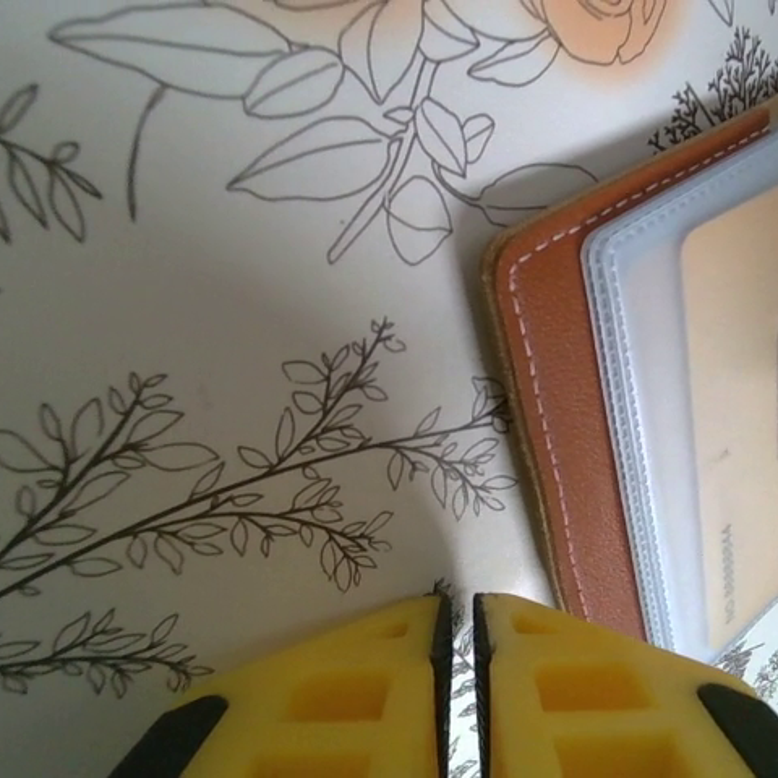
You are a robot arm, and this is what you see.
(1) Is the straight-line separation between the leather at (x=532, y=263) and the gripper's fingertips at most 0.1 metres? (yes/no)
Solution: yes
(2) is the tan card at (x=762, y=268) on the left or right of the robot's hand in this shot?
Solution: right
